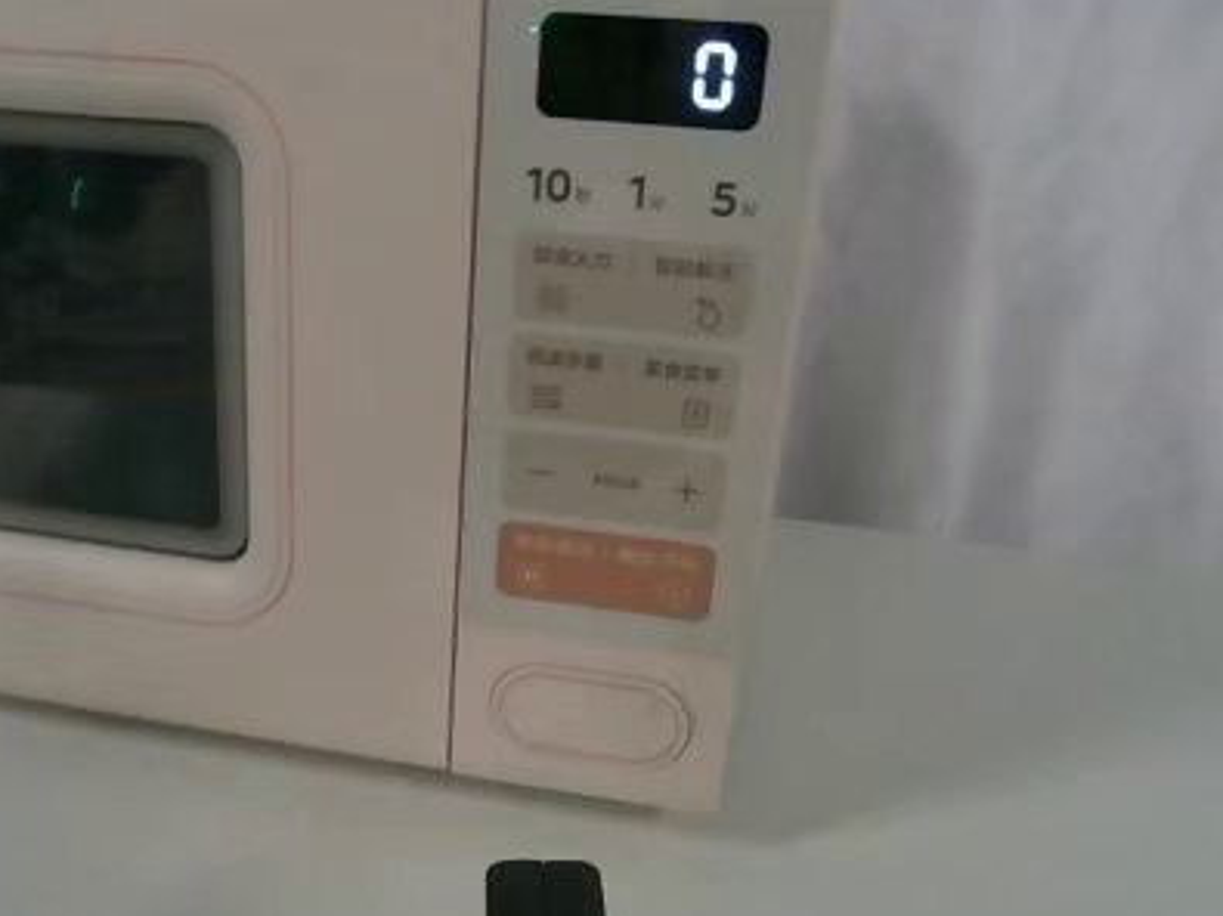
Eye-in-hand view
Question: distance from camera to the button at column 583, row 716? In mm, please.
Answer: 353 mm

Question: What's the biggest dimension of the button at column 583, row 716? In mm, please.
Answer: 59 mm

